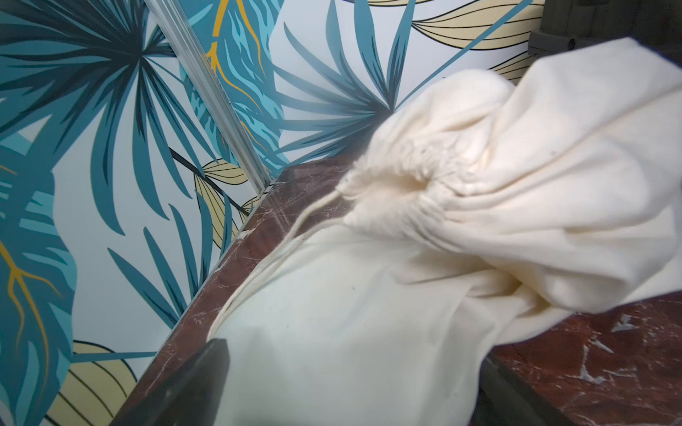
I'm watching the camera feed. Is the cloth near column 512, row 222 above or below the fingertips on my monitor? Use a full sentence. In the picture, the cloth near column 512, row 222 is above the fingertips.
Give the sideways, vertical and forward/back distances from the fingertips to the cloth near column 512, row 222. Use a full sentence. My fingers reach the cloth once I move 4.9 cm right, 5.5 cm up and 0.2 cm back.
